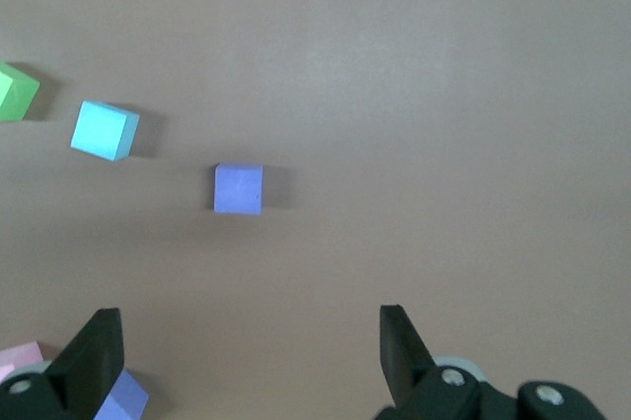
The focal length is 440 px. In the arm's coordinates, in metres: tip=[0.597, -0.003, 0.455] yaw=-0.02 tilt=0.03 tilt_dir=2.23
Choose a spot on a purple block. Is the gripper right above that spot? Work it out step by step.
Purple block: pixel (239, 187)
Going straight down, the gripper lands at: (277, 165)
Error right in the picture ≈ -0.048 m
Error up in the picture ≈ -0.021 m
Picture right, in the arm's axes = (cos(yaw), sin(yaw)) = (cos(-0.02), sin(-0.02)) = (1.000, -0.020)
Picture up, in the arm's axes = (-sin(yaw), cos(yaw)) = (0.020, 1.000)
Move = error right × picture right + error up × picture up = -0.048 × (1.000, -0.020) + (-0.021) × (0.020, 1.000) = (-0.048, -0.020) m
Goal = tip + move = (0.597, -0.003) + (-0.048, -0.020) = (0.549, -0.023) m
Length of the move = √((-0.048)² + (-0.020)²) = 0.052 m
Lined up (within 0.02 m)? 0.052 ≥ 0.02, so no
